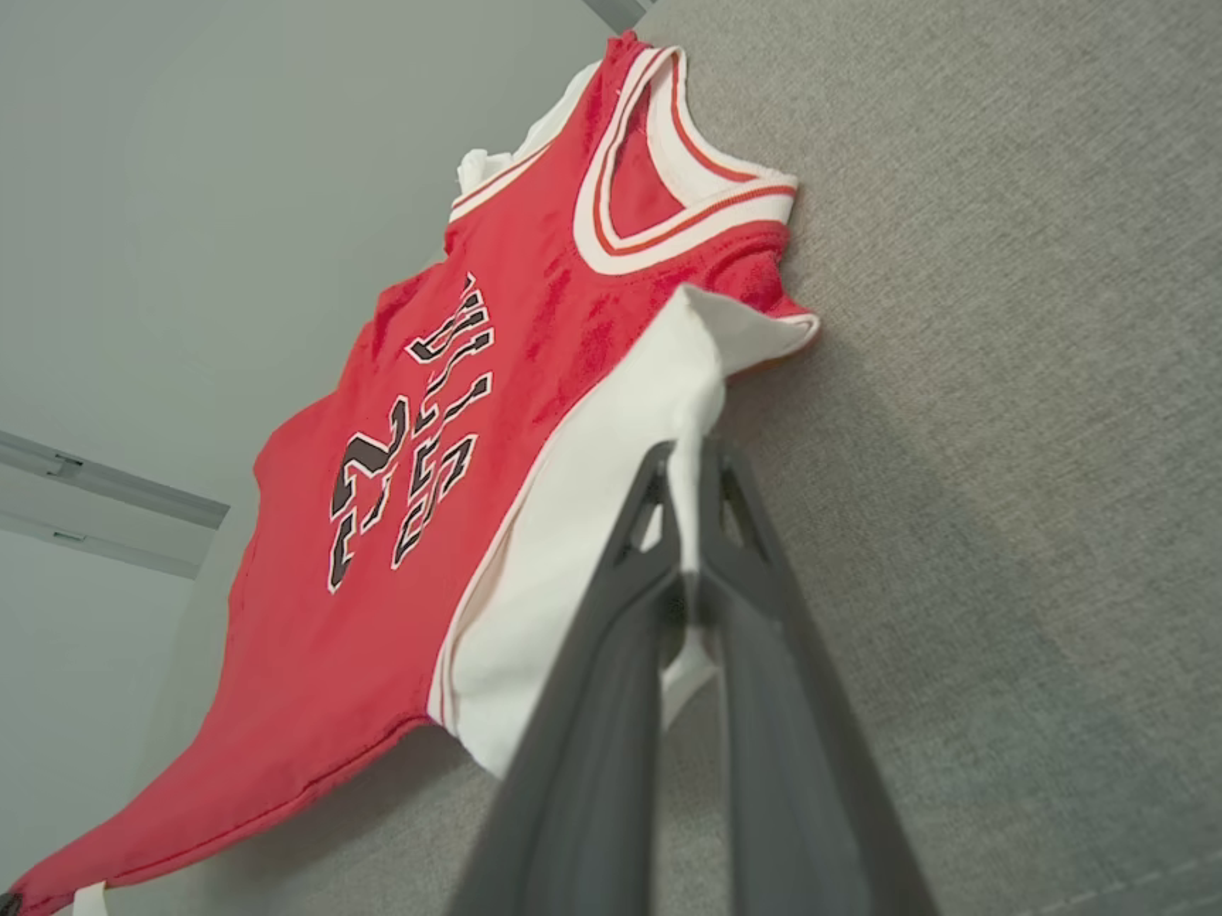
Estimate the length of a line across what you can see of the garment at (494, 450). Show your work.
True size ≈ 31.4 cm
Edges: (206, 855), (711, 148)
Apparent size = √((711 - 206)² + (855 - 148)²) = 869 px
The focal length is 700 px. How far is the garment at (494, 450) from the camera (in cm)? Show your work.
Distance = focal length × true size / apparent size = 700 × 31.4 / 869 = 25.3 cm
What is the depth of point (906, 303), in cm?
18.0
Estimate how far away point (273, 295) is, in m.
0.88
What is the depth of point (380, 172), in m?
0.79
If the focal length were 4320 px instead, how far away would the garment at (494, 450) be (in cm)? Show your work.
Distance = focal length × true size / apparent size = 4320 × 31.4 / 869 = 156.1 cm
